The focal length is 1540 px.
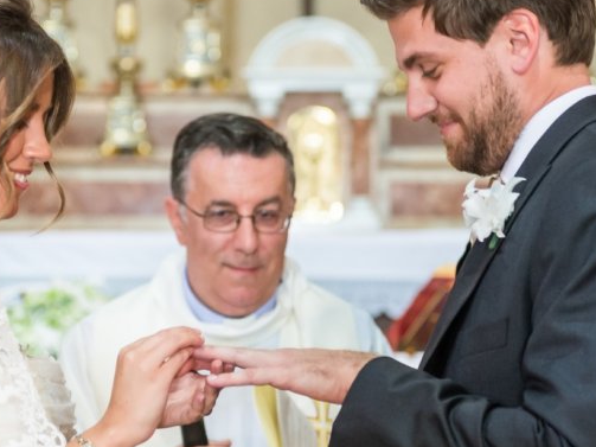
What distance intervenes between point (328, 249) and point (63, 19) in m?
2.16

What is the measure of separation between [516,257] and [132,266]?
176 inches

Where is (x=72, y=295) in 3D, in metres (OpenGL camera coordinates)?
(-0.85, -0.27, -5.79)

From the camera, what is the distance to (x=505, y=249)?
2883mm

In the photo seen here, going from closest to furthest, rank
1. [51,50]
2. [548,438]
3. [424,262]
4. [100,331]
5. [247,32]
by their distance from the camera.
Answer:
[548,438] < [51,50] < [100,331] < [424,262] < [247,32]

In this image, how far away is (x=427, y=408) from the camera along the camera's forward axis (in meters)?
2.74

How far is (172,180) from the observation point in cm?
456

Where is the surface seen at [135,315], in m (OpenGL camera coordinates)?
(-0.48, -0.27, -4.52)

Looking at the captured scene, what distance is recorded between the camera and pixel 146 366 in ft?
10.4

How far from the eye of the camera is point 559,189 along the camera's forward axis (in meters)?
2.79

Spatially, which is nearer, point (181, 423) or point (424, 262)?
point (181, 423)

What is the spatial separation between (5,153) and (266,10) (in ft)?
22.5

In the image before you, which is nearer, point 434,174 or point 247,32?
point 434,174

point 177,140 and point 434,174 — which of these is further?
point 434,174

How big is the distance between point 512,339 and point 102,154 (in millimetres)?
5383

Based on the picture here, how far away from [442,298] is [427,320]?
111mm

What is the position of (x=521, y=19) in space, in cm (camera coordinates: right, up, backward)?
(41, 38, -287)

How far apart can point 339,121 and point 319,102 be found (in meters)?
0.14

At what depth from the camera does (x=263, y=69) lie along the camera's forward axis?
25.2ft

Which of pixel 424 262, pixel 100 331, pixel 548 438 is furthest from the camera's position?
pixel 424 262

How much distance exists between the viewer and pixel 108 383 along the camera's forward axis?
4419 mm

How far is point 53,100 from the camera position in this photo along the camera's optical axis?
10.8ft

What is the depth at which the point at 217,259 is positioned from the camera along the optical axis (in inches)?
173
